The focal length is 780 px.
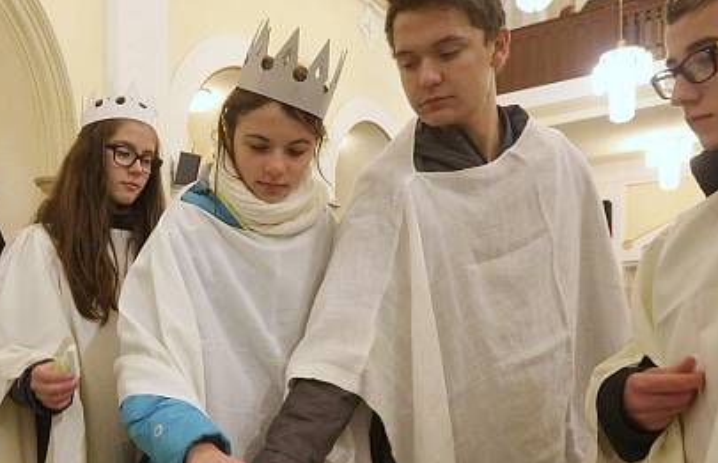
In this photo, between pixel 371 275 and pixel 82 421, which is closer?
pixel 371 275

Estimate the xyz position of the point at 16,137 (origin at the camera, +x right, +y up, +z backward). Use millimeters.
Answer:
(-2369, 660, -5183)

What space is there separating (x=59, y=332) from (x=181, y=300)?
712 millimetres

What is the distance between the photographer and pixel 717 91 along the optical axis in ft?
4.67

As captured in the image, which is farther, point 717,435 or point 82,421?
point 82,421

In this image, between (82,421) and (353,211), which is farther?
(82,421)

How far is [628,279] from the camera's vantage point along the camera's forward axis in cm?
1206

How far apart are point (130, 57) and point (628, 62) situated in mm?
5176

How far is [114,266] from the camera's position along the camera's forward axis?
88.2 inches

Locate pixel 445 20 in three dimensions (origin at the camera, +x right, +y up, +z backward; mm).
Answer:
(169, 429, -1701)

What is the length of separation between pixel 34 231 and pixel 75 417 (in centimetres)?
60

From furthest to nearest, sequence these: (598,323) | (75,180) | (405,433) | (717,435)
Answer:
1. (75,180)
2. (598,323)
3. (405,433)
4. (717,435)

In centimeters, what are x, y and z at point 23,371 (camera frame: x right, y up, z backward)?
(-93, -39, -202)

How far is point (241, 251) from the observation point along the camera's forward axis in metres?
1.71

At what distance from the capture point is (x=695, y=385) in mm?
1336

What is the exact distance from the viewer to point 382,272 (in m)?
1.66

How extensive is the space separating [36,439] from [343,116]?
6.85 m

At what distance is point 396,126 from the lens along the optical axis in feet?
32.6

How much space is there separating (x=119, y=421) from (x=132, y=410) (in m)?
0.82

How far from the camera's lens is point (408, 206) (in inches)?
67.1

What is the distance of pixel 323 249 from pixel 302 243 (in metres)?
0.07

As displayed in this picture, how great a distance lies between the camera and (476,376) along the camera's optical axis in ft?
5.58

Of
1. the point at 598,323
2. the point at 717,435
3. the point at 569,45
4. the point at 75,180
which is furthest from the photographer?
the point at 569,45
